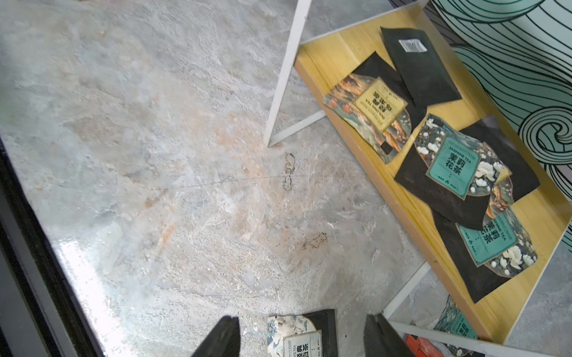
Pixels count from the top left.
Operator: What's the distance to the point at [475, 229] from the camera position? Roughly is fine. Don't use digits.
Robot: eight inches
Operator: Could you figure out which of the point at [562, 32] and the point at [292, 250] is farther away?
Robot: the point at [562, 32]
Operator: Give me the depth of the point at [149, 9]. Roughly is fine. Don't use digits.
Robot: fifteen inches
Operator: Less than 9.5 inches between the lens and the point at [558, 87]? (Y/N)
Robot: N
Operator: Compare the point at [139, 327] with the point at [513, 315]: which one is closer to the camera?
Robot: the point at [513, 315]
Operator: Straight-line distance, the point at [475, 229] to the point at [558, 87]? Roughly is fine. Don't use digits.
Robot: seventeen inches
